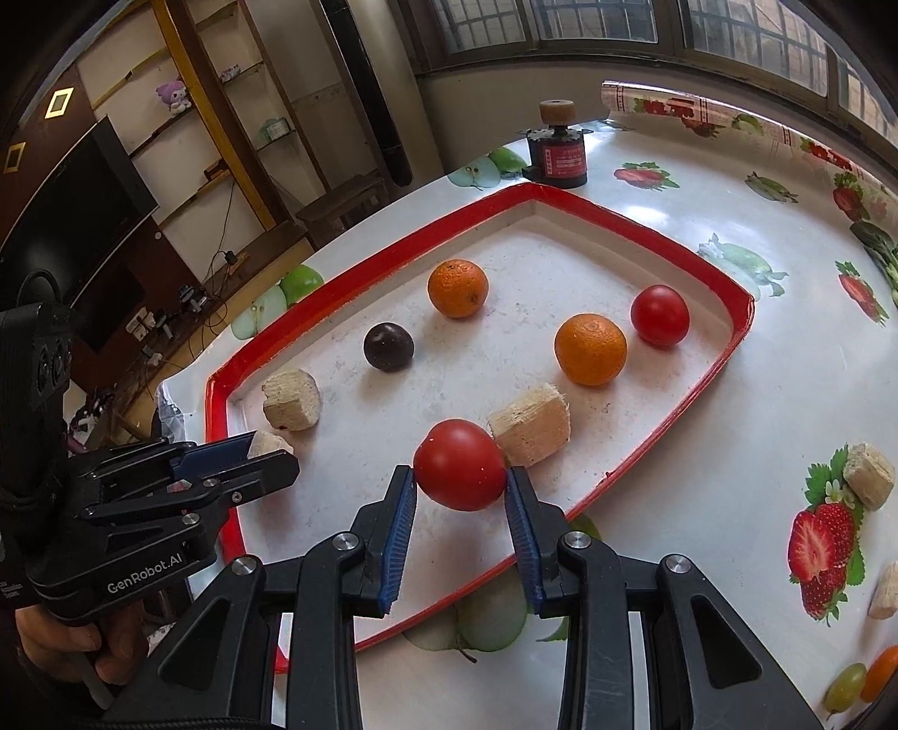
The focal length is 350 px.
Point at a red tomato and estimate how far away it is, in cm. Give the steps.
Position in the image: (459, 467)
Opposite edges: (425, 439), (500, 495)
Size in the image = sqrt((500 - 425)^2 + (495 - 439)^2) = 94 px
Physical size ≈ 3.2 cm
Depth = focal length * physical size / size in the image = 350 * 3.2 / 94 = 11.9 cm
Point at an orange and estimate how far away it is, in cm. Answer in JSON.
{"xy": [590, 346], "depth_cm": 14.5}
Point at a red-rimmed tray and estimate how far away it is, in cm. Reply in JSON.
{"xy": [556, 257], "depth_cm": 22.5}
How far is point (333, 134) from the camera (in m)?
1.487
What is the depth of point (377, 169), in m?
1.688
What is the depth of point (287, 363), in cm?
23.2
